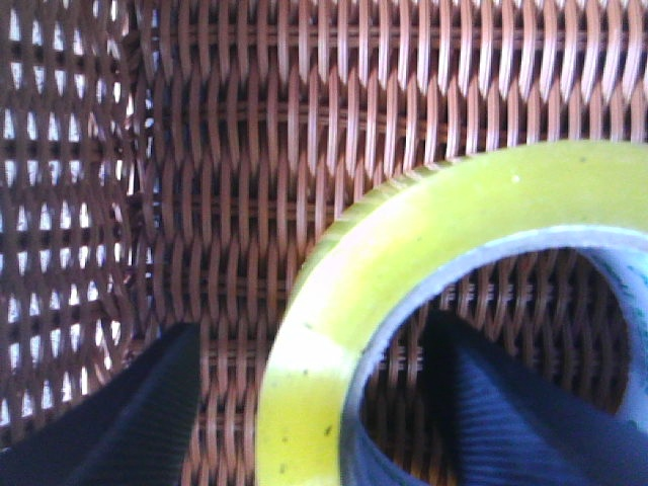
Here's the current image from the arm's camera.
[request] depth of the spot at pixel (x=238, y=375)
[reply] 15 cm
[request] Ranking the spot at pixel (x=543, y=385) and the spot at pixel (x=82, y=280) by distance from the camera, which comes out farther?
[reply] the spot at pixel (x=82, y=280)
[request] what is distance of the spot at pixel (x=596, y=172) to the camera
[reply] 8 cm
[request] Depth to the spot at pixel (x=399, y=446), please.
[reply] 15 cm
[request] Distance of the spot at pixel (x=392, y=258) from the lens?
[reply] 8 cm
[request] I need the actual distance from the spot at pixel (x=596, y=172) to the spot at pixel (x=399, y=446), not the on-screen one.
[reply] 11 cm
